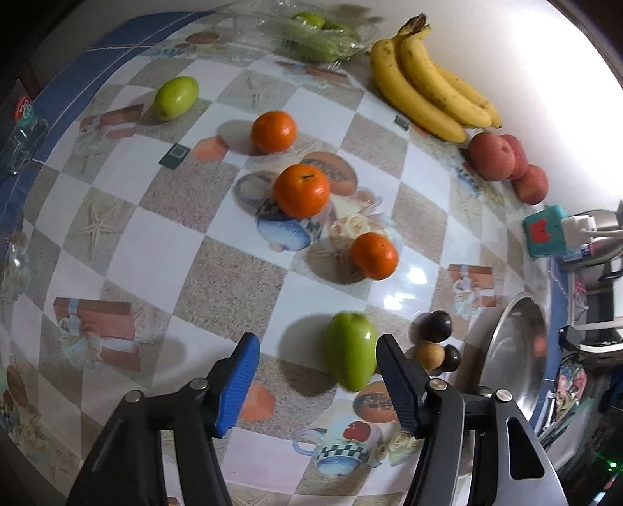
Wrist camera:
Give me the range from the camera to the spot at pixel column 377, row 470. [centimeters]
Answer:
16.5 cm
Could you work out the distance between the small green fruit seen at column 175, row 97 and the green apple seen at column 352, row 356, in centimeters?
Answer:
24.4 cm
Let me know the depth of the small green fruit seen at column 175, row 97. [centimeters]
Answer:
13.2 cm
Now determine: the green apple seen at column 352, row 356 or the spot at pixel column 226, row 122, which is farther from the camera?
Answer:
the spot at pixel column 226, row 122
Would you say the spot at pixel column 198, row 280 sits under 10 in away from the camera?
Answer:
yes
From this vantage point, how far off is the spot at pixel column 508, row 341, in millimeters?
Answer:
239 mm
